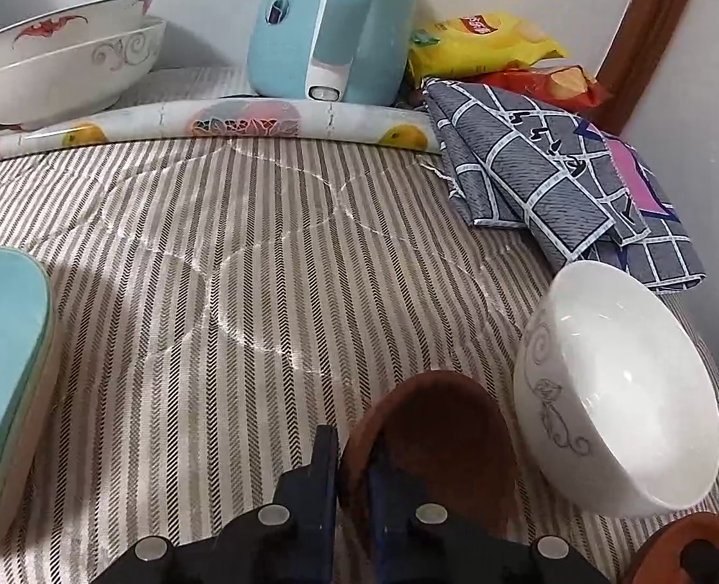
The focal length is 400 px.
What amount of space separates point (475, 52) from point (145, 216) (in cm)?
33.9

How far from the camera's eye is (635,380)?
0.565 ft

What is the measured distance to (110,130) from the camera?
0.230m

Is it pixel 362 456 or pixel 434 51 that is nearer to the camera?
pixel 362 456

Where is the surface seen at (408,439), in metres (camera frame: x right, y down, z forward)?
(0.017, 0.050, 0.127)

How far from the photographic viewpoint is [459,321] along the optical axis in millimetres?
203

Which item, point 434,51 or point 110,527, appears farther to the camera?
point 434,51

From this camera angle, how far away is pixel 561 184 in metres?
0.212

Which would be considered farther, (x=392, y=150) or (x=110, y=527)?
(x=392, y=150)

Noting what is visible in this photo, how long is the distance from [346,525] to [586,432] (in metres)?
0.090

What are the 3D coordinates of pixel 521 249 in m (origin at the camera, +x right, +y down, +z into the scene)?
(0.115, -0.032, 0.264)

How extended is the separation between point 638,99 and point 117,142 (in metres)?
0.662

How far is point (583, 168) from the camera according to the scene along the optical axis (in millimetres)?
292

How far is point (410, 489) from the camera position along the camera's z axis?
3.22 inches

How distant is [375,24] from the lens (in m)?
0.263

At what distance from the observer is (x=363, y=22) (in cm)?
22.3

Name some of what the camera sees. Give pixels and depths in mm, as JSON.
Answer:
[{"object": "folded checked cloth", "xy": [559, 173], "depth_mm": 215}, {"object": "brown clay saucer", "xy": [444, 450], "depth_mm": 127}, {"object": "white bowl", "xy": [619, 385], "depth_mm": 174}]

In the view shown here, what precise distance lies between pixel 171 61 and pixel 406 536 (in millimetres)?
492
